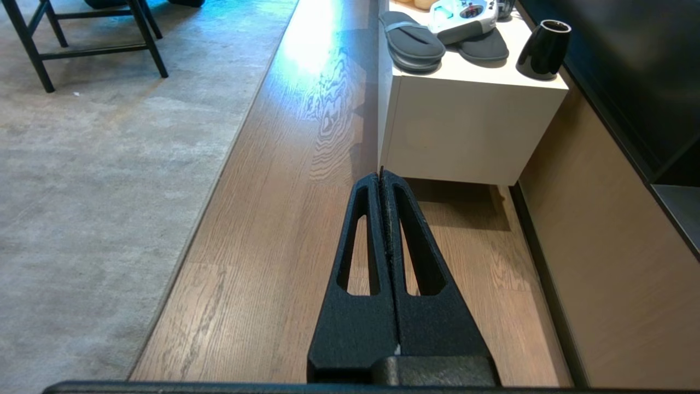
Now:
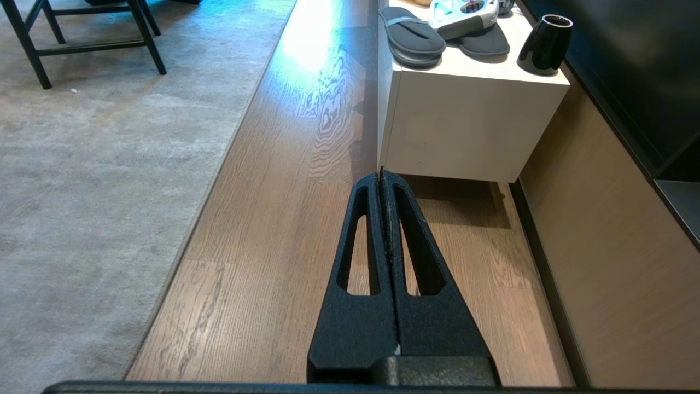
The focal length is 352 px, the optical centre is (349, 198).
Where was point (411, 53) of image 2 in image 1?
[411, 58]
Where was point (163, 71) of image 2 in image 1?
[165, 74]
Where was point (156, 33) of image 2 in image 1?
[158, 36]
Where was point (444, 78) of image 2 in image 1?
[444, 83]
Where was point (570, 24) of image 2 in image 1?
[568, 29]
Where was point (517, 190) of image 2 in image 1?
[516, 192]
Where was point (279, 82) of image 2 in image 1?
[280, 85]
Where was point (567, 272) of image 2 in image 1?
[566, 275]
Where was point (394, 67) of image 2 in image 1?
[393, 71]
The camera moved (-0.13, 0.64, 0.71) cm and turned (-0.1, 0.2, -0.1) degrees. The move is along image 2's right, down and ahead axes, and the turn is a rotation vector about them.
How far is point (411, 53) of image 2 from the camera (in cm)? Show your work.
In image 1: (411, 58)
Lens distortion: small
Without the rotation = (411, 58) rotated by (0.1, -0.2, 0.1) degrees = (410, 57)
Shift in y = 57 - 53 = 4 px, too small to triangulate
Depth: about 72.3 cm
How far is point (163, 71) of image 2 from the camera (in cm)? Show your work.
In image 1: (165, 74)
Lens distortion: small
Without the rotation = (165, 74) rotated by (0.1, -0.2, 0.1) degrees = (164, 73)
Shift in y = 73 - 71 = 2 px, too small to triangulate
Depth: about 137.2 cm
